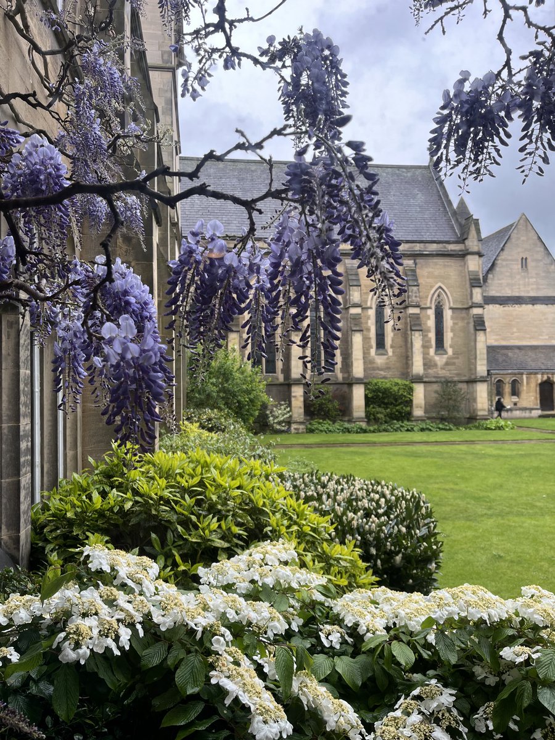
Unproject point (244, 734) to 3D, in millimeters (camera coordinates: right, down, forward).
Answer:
(-113, 1250, 1992)

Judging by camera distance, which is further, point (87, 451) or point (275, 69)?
point (87, 451)

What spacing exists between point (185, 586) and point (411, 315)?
2599cm

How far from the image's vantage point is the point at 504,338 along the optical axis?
40.1 metres

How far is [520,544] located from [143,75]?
8494 millimetres

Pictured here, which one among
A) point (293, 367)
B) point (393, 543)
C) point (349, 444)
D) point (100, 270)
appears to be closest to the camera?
point (100, 270)

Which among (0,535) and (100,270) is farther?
(0,535)

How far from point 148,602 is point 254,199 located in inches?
61.4

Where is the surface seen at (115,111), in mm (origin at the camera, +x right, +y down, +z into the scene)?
(-1246, -1987, 4469)

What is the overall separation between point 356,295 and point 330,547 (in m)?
23.8

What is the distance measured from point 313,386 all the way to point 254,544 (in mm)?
2744

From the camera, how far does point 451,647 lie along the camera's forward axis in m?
2.29

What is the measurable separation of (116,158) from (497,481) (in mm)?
11009

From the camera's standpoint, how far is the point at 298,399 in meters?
26.2

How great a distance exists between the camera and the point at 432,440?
21484mm

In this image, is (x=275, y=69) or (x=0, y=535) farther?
(x=0, y=535)

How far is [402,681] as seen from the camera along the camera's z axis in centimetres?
242

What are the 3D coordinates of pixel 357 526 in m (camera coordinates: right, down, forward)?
(0.79, 1.53, 5.70)

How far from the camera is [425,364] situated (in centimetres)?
2942

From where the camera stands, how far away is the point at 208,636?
6.93 feet

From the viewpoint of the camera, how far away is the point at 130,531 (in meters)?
4.52

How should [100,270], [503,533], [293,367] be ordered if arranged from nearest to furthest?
1. [100,270]
2. [503,533]
3. [293,367]

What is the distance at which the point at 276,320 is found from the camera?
75.0 inches
